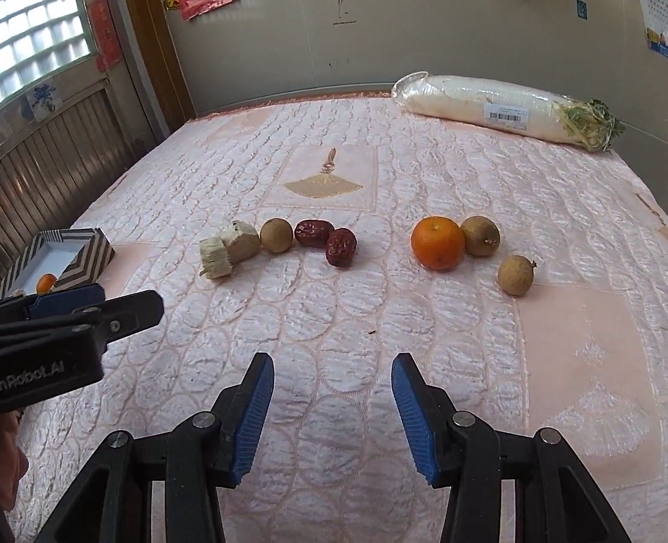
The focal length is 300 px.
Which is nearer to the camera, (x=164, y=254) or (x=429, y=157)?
(x=164, y=254)

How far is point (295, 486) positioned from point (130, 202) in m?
0.409

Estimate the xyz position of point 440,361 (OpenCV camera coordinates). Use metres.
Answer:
(0.054, 0.045, 0.142)

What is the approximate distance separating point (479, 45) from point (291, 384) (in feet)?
2.387

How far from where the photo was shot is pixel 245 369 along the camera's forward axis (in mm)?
155

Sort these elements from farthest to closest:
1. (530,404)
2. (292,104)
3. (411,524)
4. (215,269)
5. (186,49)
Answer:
1. (186,49)
2. (292,104)
3. (215,269)
4. (530,404)
5. (411,524)

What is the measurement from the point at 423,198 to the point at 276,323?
159 millimetres

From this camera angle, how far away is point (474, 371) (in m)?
0.134

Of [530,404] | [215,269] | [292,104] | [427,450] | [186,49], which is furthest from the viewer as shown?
[186,49]

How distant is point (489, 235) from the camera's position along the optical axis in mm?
175

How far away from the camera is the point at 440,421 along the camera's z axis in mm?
75

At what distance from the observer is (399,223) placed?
22.2cm

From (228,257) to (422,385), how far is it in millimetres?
159

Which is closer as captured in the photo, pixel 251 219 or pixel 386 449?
pixel 386 449

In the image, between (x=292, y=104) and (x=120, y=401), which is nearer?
(x=120, y=401)

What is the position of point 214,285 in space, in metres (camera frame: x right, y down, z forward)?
(-0.085, 0.010, 0.205)

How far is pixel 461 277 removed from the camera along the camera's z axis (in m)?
0.179

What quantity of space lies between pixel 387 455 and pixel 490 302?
105 mm

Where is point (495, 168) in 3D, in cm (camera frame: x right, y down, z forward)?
(16.6, -10.7, 26.7)

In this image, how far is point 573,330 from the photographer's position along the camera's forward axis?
13.6 cm

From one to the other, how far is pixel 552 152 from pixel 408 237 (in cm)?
26.6

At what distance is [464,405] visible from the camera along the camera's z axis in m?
0.124

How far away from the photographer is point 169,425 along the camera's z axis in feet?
0.437
